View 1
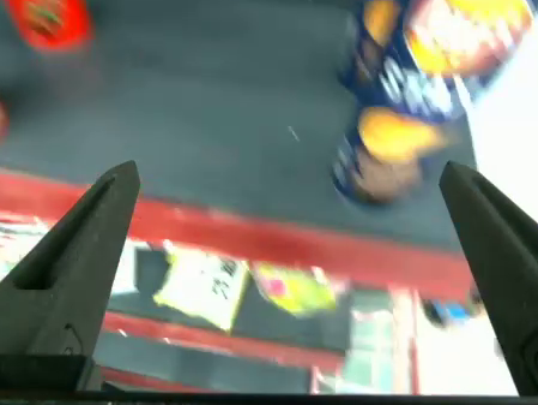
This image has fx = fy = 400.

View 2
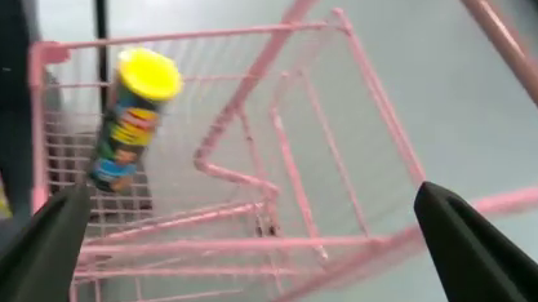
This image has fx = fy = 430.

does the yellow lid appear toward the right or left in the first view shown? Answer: Right
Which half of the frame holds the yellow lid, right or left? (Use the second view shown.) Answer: Left
